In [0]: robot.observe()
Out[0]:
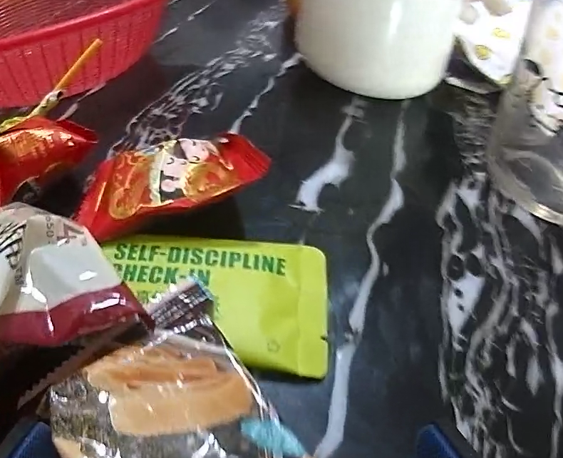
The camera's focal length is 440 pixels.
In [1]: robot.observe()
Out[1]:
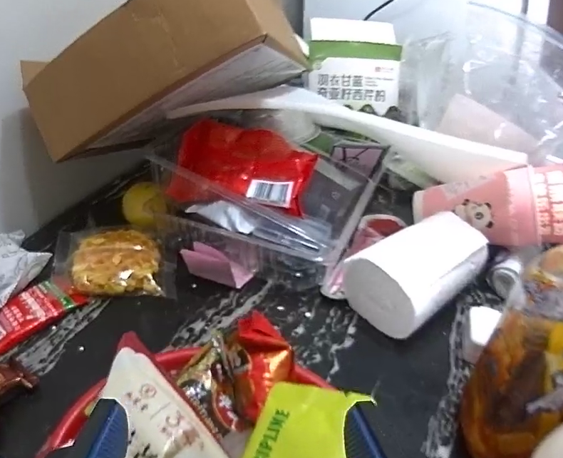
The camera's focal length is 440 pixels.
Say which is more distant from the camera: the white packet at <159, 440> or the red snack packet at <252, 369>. the red snack packet
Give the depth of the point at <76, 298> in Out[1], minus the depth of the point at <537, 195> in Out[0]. 0.165 meters
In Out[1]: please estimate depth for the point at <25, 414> 0.261 meters
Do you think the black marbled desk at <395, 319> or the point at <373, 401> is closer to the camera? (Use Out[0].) the point at <373, 401>
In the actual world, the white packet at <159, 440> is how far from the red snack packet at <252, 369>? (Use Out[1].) 0.067 meters
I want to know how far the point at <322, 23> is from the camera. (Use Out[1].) 0.577 meters
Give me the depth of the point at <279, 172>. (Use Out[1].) 0.422 meters
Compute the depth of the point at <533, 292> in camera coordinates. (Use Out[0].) 0.172 meters
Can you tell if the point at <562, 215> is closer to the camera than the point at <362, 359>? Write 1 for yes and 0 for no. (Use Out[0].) 0
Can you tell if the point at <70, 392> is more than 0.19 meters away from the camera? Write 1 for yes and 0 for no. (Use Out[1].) 1
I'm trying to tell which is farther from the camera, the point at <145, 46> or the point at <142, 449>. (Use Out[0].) the point at <145, 46>
